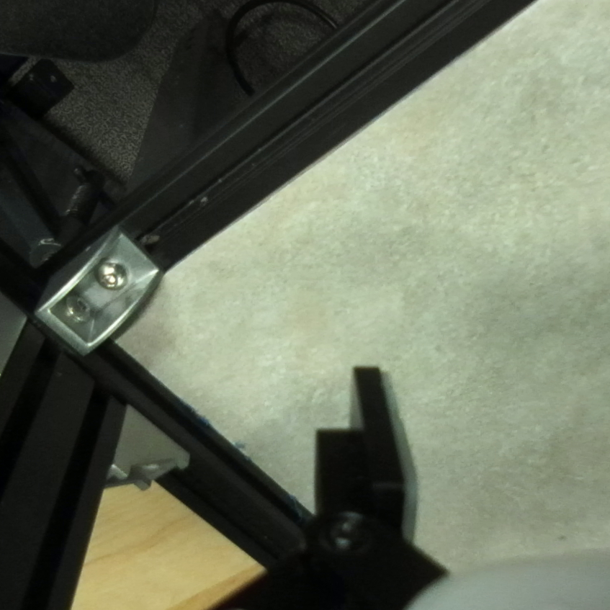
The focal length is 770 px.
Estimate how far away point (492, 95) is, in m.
0.20
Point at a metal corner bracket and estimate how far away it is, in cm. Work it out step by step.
Pixel: (97, 289)
Opposite edges: (57, 336), (140, 249)
Span in pixels = √((140 − 57)² + (336 − 249)²) = 120 px
Real span ≈ 3.5 cm
Distance from the camera = focal length × real span ÷ span in pixels = 770 × 3.5 ÷ 120 = 22.5 cm
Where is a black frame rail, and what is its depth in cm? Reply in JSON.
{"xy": [270, 120], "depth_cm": 20.6}
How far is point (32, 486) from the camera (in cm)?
18.8
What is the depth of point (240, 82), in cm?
108.2
